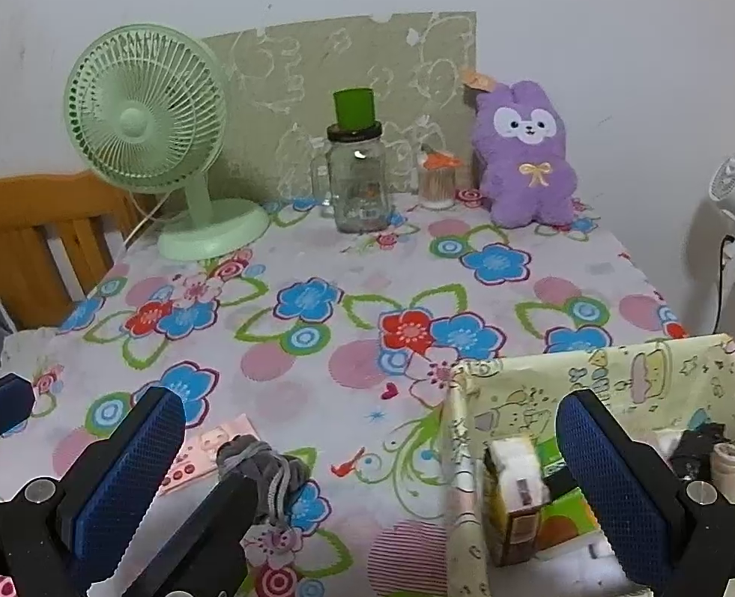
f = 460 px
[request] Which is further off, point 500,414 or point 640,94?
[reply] point 640,94
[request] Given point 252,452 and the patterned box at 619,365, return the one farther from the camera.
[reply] point 252,452
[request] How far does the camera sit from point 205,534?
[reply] 8.9 cm
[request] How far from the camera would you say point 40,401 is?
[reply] 38.2 cm
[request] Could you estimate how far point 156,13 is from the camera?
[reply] 56.3 cm
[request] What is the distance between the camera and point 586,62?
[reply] 58.7 cm
